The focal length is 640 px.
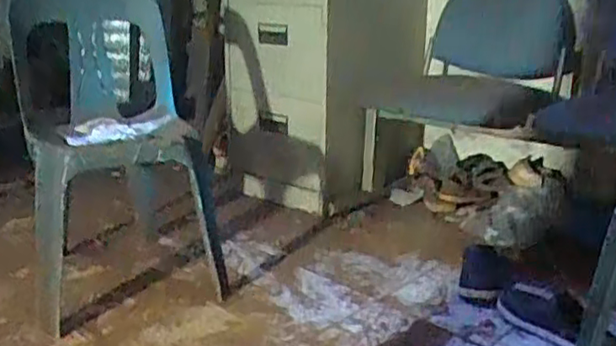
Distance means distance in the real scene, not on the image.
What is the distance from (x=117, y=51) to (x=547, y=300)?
6.541ft

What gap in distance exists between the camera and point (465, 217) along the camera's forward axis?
2.053m

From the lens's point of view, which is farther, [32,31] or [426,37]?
[426,37]

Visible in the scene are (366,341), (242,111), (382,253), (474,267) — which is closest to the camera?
(366,341)

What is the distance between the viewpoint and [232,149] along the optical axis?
2.413 m

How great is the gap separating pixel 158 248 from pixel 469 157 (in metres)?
1.100

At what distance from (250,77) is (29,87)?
2.734 ft

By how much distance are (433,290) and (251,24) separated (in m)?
0.956

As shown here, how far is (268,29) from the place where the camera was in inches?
77.99

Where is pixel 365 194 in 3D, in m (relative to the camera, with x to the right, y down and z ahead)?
(0.213, 0.078, 2.390)

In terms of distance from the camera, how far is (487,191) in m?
2.135

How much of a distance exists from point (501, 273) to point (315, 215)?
655 millimetres

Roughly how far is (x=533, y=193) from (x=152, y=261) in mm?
1179

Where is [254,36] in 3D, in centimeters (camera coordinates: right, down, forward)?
(-17.1, -43.6, 203.8)

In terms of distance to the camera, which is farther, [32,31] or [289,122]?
[289,122]

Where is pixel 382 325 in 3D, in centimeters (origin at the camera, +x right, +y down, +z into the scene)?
(17.1, 35.1, 149.8)

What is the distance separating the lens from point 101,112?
1.648m

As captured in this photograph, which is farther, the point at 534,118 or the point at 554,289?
the point at 534,118

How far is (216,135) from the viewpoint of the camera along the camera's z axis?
2.447 metres

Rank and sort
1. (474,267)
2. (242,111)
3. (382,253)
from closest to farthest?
1. (474,267)
2. (382,253)
3. (242,111)

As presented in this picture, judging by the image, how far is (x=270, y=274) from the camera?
175.5 centimetres

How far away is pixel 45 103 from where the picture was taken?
1602 mm

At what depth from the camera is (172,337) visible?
141.6 centimetres
